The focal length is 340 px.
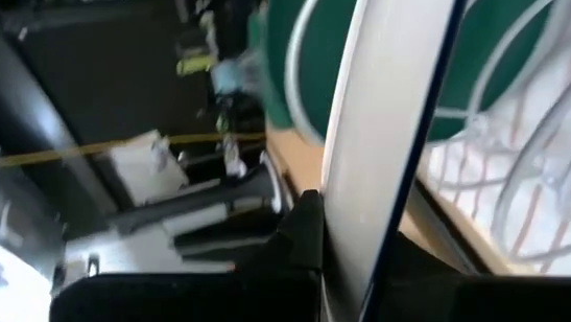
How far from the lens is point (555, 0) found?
0.273 m

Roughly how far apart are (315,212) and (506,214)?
396 mm

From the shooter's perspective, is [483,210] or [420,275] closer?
[420,275]

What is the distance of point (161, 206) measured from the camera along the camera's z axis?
2.519 metres

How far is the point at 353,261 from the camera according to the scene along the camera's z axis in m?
0.077

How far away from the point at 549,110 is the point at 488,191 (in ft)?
0.440

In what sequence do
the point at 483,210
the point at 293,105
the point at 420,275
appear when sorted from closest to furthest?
the point at 420,275, the point at 293,105, the point at 483,210

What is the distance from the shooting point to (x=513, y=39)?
289 mm

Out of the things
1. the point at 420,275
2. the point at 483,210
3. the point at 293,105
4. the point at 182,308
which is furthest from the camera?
the point at 483,210

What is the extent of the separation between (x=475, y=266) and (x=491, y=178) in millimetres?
149

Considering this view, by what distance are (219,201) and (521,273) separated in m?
2.339

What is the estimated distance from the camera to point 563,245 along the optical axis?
331mm

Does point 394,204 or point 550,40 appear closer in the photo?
point 394,204

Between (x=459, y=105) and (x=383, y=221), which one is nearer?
(x=383, y=221)

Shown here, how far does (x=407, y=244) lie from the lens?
72 millimetres

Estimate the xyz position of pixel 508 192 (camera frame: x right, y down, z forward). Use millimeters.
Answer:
(257, 37, 378)

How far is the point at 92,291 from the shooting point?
0.036 meters

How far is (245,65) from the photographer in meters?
0.377

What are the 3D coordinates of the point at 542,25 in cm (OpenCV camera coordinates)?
(22.7, -11.9, 28.6)

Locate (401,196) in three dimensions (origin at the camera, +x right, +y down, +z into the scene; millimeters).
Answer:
(22, 7, 64)

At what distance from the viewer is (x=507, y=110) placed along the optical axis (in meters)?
0.353

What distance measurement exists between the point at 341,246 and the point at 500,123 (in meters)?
0.365

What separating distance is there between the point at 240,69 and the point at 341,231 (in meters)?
0.322
